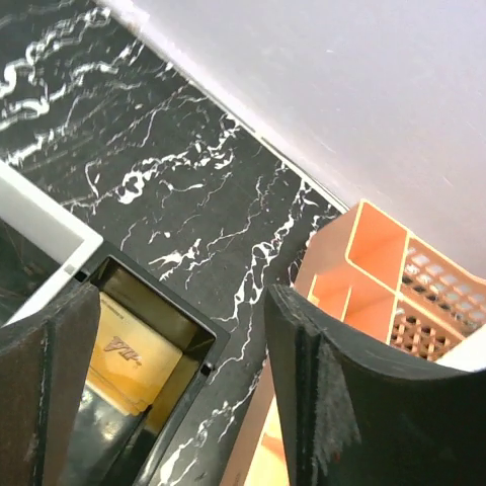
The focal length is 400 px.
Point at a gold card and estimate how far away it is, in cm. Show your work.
Pixel: (134, 361)
Endpoints: (95, 389), (144, 324)
Span in the image = √((144 − 95)² + (389 − 324)²) = 81 px
True span ≈ 6.6 cm
Depth = focal length × true span / span in the image = 400 × 6.6 / 81 = 32.6 cm
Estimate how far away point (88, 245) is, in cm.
29.0
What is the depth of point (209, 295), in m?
0.40
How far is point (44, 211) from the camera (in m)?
0.29
